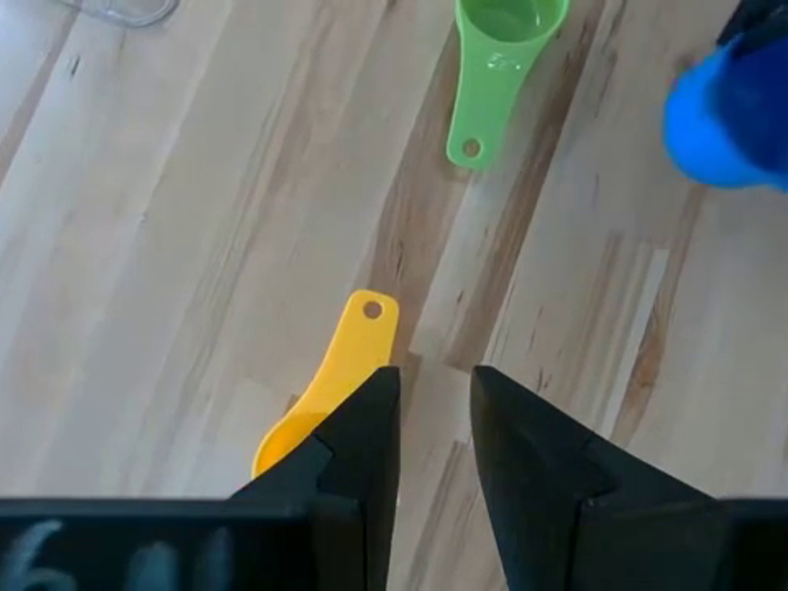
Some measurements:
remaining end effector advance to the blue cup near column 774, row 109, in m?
0.191 m from the fingertips.

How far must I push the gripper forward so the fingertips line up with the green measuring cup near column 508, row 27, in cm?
27.7 cm from the fingertips.

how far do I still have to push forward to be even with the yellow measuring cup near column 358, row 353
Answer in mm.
That'd be 161 mm.

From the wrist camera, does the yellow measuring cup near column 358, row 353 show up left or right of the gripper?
Left, as far as I can tell.

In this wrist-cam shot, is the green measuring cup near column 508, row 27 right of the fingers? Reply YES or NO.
YES.

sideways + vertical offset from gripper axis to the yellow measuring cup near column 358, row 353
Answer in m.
Shift 0.029 m left and 0.069 m down.

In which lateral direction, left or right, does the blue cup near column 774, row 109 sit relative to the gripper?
Easy: right.

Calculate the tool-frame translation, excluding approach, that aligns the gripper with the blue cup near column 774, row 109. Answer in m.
Move 0.185 m right and 0.055 m up.

